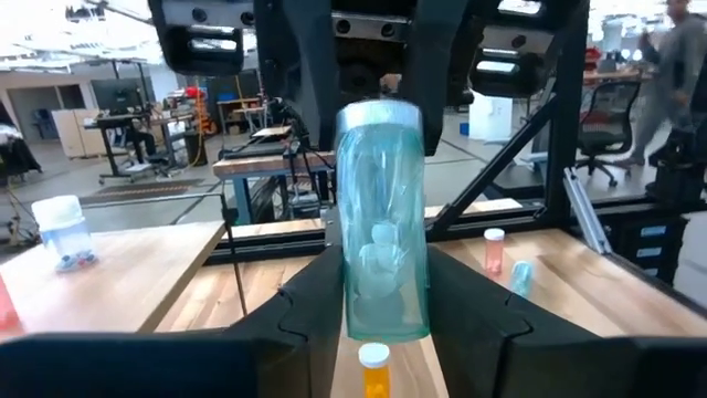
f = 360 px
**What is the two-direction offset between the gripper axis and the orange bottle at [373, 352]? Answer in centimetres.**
0.5 right, 17.3 down

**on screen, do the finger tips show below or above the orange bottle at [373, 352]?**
above

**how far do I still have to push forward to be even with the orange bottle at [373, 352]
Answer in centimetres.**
15.1

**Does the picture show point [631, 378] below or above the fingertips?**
below

